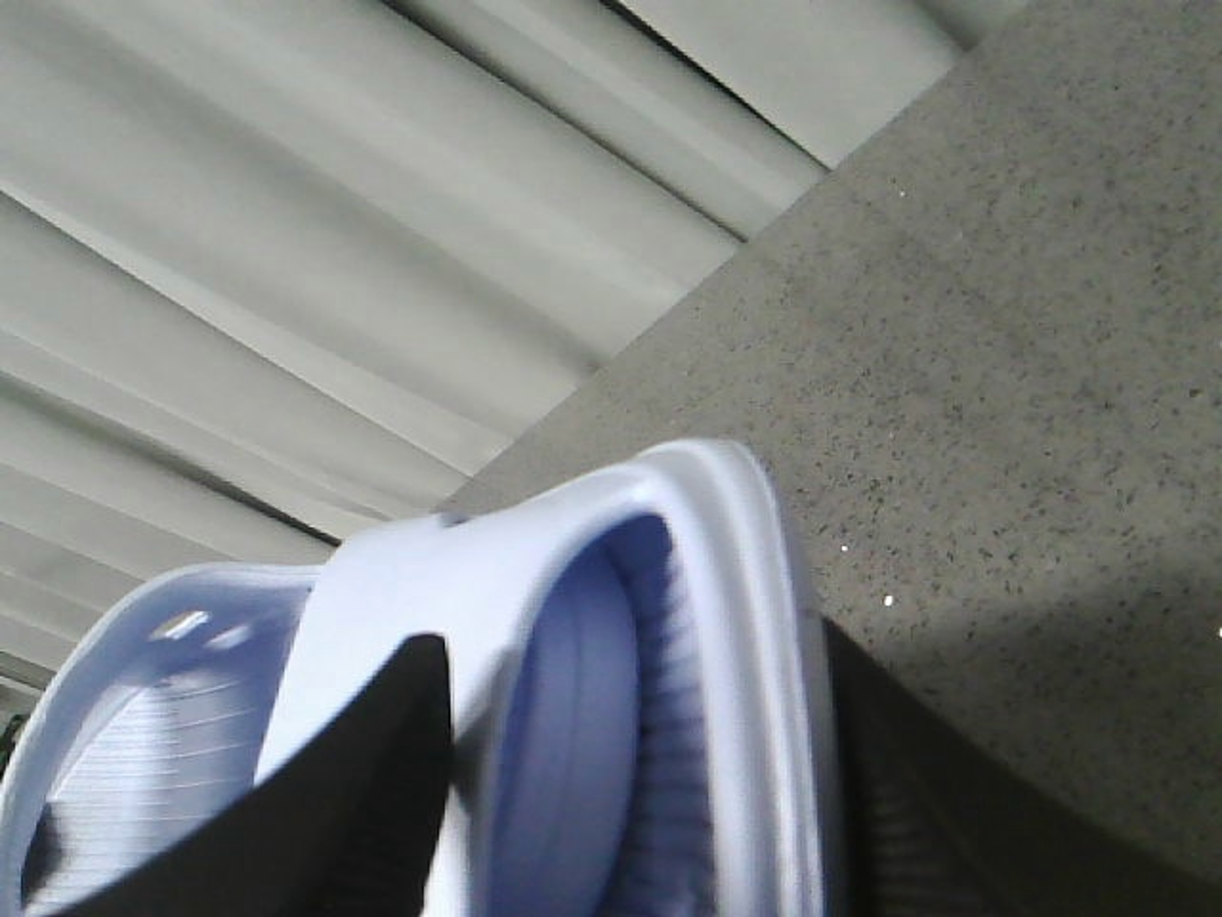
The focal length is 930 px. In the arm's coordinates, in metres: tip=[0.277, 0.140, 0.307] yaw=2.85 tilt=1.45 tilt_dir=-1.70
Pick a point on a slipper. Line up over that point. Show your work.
Slipper: pixel (755, 574)
Where the gripper would land: (686, 724)
Error right in the image ~ 0.022 m
Error up in the image ~ 0.002 m
Image right, in the arm's axes = (cos(yaw), sin(yaw)) = (cos(2.85), sin(2.85)) = (-0.958, 0.287)
Image up, in the arm's axes = (-sin(yaw), cos(yaw)) = (-0.287, -0.958)
Move = error right * image right + error up * image up = 0.022 * (-0.958, 0.287) + 0.002 * (-0.287, -0.958) = (-0.022, 0.004) m
New position = tip + move = (0.277, 0.140) + (-0.022, 0.004) = (0.255, 0.144) m
Length of the move = sqrt((-0.022)**2 + 0.004**2) = 0.022 m
Lined up before the move (within 0.02 m)? 0.022 >= 0.02, so no
